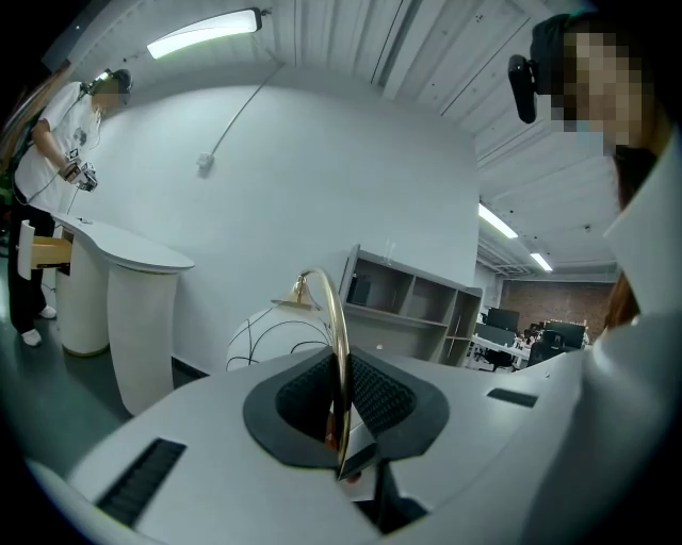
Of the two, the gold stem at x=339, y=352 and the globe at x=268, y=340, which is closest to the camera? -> gold stem
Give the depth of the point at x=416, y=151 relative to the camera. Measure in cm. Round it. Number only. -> 93
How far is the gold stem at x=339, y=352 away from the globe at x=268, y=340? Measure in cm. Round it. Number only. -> 8
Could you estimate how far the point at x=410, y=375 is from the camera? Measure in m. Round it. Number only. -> 0.07
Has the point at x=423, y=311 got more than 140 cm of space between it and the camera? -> no
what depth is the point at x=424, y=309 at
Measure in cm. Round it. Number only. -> 88
